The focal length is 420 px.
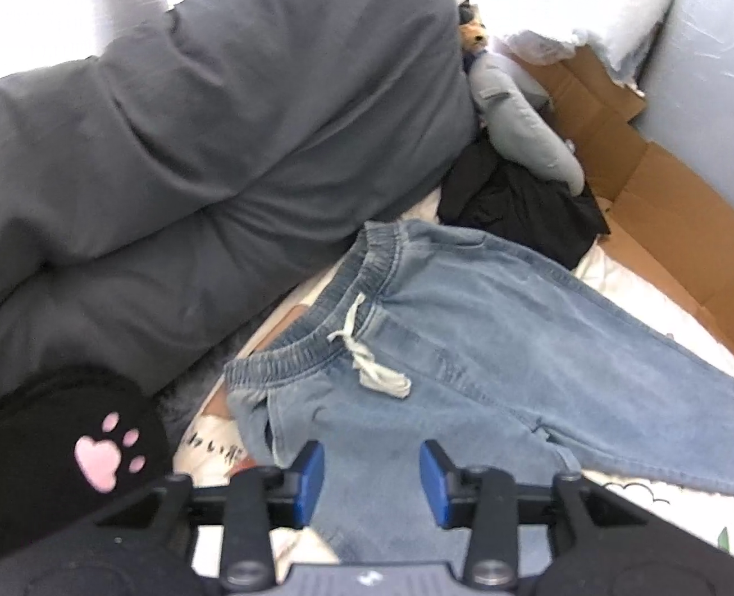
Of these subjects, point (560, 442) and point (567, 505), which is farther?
point (560, 442)

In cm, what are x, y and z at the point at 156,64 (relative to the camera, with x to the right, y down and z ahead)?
(-18.5, -21.5, 29.1)

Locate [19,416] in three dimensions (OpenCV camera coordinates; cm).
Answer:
(-30.9, 9.2, 25.6)

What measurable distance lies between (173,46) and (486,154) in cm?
47.2

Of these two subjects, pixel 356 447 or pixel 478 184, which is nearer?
pixel 356 447

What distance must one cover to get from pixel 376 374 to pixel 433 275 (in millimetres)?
174

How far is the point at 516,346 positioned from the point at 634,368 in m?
0.211

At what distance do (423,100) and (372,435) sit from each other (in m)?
0.428

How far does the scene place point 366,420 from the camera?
460 millimetres

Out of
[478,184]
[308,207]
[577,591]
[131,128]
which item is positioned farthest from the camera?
[478,184]

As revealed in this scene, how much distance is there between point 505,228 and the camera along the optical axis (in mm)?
585

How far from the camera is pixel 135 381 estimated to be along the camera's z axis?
1.313 feet

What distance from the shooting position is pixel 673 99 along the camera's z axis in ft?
1.701

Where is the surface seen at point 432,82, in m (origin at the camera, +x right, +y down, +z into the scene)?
(0.084, -0.287, 0.486)

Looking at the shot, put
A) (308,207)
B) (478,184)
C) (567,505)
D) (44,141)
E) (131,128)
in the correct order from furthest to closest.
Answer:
(478,184), (308,207), (131,128), (44,141), (567,505)

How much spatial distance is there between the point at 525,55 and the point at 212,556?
0.822 metres

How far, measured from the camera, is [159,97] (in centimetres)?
30.5

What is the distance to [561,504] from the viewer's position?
72 millimetres

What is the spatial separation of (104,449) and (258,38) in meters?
0.402

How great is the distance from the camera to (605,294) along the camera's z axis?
60.2 cm

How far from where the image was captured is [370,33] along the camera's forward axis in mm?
374

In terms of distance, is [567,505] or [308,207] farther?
[308,207]

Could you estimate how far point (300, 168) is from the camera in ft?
1.501
